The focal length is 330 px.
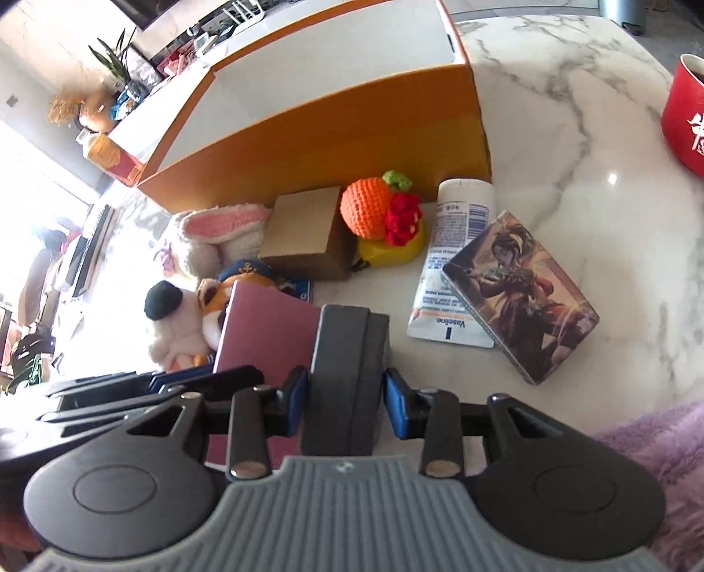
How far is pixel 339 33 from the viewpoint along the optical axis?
0.28 meters

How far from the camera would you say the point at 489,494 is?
0.05 meters

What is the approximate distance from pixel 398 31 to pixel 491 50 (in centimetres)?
12.8

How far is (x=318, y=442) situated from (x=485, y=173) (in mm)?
200

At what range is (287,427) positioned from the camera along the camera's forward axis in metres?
0.09

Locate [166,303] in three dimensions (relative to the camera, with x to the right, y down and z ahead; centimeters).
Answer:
(-13.3, 0.4, 21.7)

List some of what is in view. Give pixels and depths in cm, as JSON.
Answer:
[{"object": "tabletop", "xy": [572, 145], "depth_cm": 21.1}, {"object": "lotion tube", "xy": [449, 236], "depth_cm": 20.6}, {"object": "printed card box", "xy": [524, 299], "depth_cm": 16.1}, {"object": "dark grey box", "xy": [348, 361], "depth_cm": 13.0}]

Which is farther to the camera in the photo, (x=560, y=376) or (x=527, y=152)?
(x=527, y=152)

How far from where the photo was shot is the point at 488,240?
0.17m

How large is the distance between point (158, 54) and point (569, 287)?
2430 mm

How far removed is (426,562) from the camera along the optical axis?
0.04 metres

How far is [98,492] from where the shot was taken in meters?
0.04

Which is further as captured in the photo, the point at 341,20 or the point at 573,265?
the point at 341,20

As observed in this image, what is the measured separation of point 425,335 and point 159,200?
271mm

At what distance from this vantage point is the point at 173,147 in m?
0.29

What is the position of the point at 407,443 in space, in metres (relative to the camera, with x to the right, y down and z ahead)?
(0.035, 0.086, 0.178)

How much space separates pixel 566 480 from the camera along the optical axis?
47 millimetres

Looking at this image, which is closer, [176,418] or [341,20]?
[176,418]
